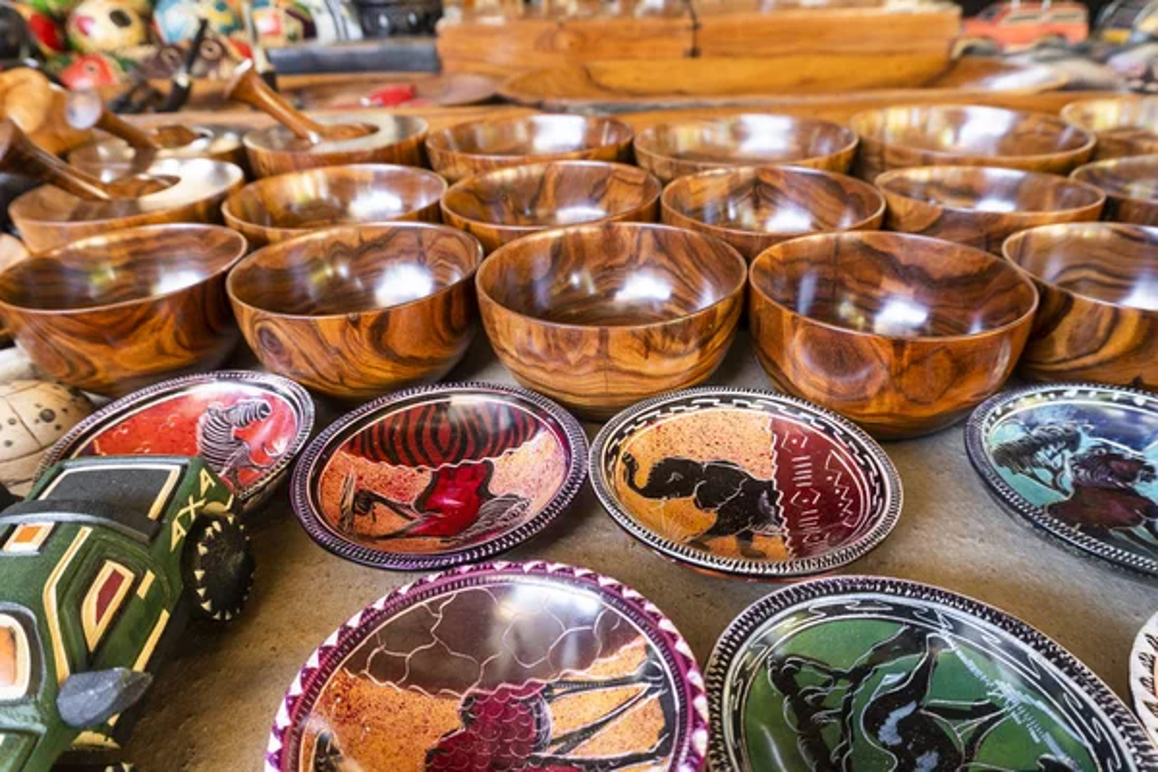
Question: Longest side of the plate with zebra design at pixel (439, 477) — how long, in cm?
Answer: About 13.1 cm

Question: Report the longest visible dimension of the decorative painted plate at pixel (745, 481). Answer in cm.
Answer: About 13.5 cm

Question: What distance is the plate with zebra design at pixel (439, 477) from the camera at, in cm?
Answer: About 43.6 cm

